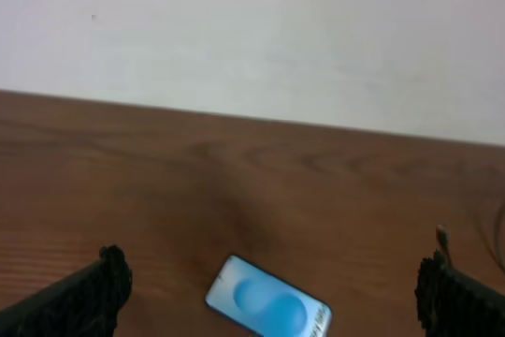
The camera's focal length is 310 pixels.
**Question:** Is 22 cm more than the distance from the fingertips to the phone? Reply YES or NO.
**Answer:** NO

